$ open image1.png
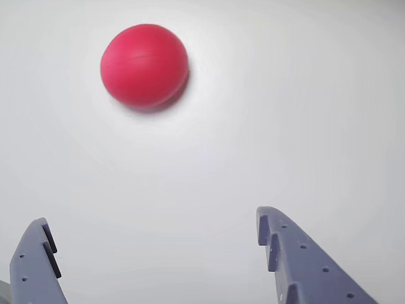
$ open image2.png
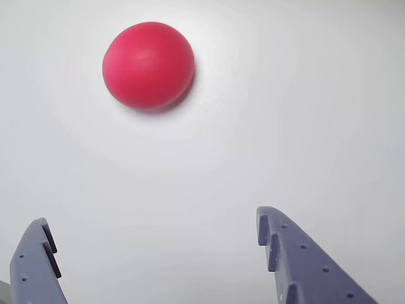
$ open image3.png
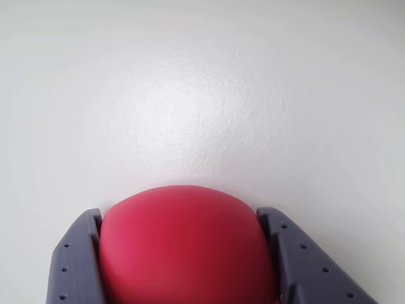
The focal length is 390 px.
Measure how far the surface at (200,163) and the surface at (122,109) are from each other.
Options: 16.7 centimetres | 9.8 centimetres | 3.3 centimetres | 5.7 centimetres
3.3 centimetres
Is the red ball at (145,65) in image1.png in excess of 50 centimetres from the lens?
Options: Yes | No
No
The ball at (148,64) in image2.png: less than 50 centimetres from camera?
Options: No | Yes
Yes
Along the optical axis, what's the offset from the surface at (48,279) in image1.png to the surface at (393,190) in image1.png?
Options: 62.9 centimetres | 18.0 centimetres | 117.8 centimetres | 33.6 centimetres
18.0 centimetres
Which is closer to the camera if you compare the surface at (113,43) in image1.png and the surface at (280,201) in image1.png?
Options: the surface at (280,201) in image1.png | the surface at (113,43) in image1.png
the surface at (113,43) in image1.png
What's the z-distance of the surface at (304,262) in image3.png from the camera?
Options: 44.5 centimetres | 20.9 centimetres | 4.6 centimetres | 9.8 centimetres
9.8 centimetres
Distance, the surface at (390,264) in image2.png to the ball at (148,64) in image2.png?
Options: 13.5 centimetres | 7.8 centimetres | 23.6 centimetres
23.6 centimetres
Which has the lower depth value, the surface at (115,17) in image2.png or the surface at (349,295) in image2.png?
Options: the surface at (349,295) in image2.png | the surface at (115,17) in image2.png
the surface at (349,295) in image2.png
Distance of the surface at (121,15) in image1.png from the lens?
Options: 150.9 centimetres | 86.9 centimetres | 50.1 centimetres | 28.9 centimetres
28.9 centimetres
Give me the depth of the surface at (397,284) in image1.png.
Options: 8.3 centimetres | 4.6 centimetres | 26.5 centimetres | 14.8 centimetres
26.5 centimetres
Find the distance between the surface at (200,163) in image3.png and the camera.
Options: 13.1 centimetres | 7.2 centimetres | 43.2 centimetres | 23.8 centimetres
13.1 centimetres
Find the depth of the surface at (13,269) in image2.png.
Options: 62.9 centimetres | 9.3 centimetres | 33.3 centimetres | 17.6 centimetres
9.3 centimetres
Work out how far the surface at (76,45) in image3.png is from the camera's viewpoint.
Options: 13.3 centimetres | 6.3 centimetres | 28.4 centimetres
13.3 centimetres
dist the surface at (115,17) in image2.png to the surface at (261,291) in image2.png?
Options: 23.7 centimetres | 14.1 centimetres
23.7 centimetres
